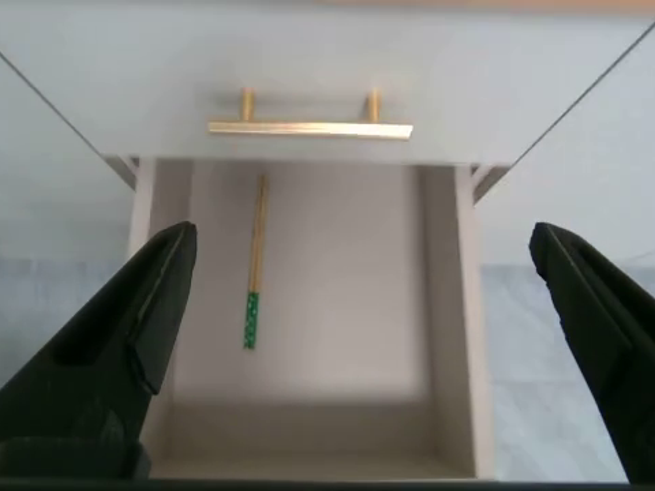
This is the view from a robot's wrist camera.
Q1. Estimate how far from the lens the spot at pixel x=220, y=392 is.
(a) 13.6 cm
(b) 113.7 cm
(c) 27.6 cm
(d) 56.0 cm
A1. d

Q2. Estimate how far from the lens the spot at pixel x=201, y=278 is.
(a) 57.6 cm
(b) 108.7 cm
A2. a

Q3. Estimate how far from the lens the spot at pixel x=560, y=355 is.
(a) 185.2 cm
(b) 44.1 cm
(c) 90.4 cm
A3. c

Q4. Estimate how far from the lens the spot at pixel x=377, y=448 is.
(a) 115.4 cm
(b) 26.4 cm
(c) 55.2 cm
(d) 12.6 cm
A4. c

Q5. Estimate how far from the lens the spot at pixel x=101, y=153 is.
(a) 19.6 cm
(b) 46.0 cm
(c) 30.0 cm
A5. b

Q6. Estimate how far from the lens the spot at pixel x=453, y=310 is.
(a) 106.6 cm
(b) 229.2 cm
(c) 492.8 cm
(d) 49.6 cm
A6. d

